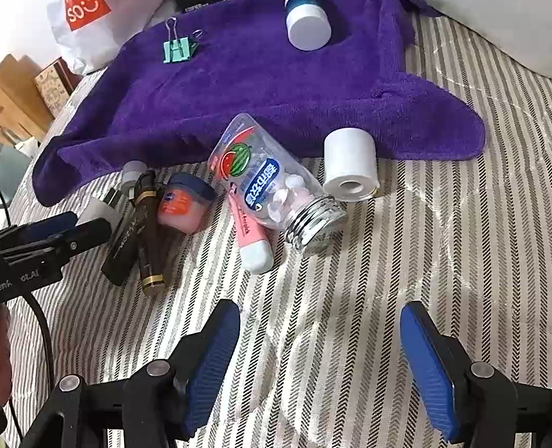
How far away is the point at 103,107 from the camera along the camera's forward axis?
1.017 ft

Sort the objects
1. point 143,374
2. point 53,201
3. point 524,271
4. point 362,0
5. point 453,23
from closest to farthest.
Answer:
point 143,374 → point 524,271 → point 453,23 → point 362,0 → point 53,201

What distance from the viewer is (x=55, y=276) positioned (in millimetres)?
171

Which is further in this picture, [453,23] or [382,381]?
[453,23]

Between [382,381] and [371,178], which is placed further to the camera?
[371,178]

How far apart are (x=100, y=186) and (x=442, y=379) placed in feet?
0.991

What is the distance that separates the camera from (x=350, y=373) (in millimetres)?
134

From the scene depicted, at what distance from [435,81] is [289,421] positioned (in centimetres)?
23.6

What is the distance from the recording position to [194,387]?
0.073 metres

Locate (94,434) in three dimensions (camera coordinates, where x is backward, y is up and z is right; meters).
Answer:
(-0.059, -0.053, -0.050)

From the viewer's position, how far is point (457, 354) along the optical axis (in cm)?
7.5

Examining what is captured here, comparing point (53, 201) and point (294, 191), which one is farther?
point (53, 201)

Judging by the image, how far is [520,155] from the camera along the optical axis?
147mm

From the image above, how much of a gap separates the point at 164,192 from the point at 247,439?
0.518 feet

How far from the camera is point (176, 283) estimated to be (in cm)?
19.1

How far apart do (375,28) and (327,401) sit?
10.75 inches

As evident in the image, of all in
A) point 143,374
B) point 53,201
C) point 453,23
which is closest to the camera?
point 143,374

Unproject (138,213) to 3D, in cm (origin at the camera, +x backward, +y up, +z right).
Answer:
(-20.0, 0.7, -9.2)

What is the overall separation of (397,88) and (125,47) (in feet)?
1.202

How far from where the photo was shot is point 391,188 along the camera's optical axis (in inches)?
6.62

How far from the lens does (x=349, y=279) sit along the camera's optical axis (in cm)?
15.6

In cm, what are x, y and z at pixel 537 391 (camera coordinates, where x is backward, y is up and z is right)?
(-5.6, -4.7, 6.9)

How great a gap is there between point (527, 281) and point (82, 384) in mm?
186
